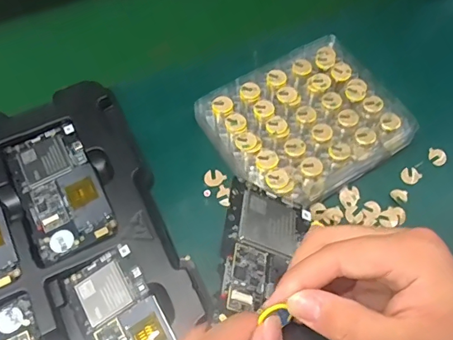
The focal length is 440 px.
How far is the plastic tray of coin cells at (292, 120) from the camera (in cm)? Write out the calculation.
Edge pixels: (232, 173), (379, 82)
Actual span ≈ 17.3 cm
Apparent span = √((379 − 232)² + (173 − 82)²) = 173 px
Depth = focal length × actual span / apparent span = 440 × 17.3 / 173 = 44.0 cm
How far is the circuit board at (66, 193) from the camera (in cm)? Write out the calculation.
Edge pixels: (39, 132), (86, 247)
Actual span ≈ 11.2 cm
Apparent span = √((86 − 39)² + (247 − 132)²) = 124 px
Depth = focal length × actual span / apparent span = 440 × 11.2 / 124 = 39.7 cm
